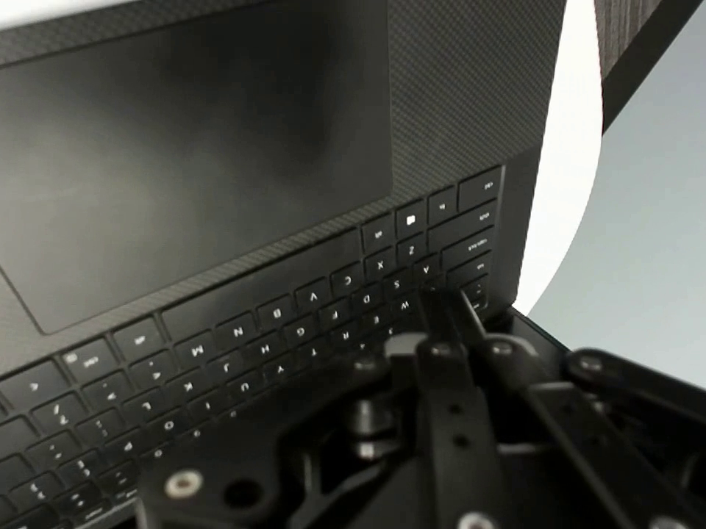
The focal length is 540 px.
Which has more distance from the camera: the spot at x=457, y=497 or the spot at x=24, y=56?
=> spot at x=24, y=56
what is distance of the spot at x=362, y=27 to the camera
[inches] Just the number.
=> 7.6
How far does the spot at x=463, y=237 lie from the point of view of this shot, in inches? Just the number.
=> 11.5
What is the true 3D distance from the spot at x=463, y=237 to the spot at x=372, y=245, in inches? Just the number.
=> 2.5
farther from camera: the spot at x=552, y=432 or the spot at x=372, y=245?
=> spot at x=372, y=245
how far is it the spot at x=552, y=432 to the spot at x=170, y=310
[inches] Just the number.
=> 6.4
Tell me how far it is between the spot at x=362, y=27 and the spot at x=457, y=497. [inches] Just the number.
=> 6.6
